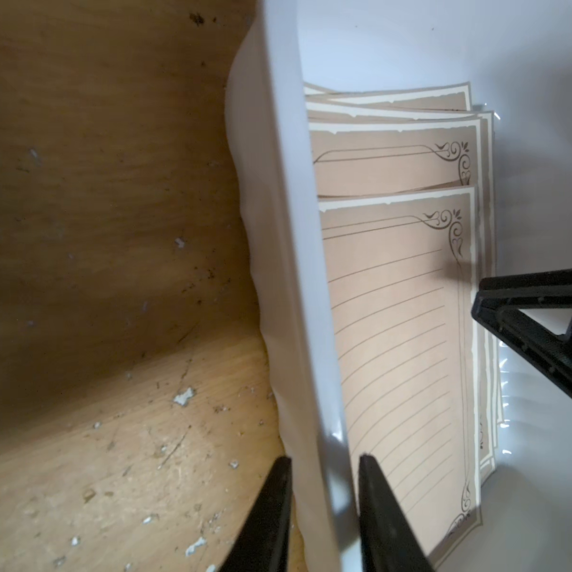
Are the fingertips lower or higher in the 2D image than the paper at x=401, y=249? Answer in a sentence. In the 2D image, the fingertips appear lower than the paper at x=401, y=249.
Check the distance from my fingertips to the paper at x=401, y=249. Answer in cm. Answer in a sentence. Measured from the fingertips, the paper at x=401, y=249 is 11.9 centimetres away.
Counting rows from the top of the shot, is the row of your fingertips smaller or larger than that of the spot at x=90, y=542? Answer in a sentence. The row number is smaller for the fingertips.
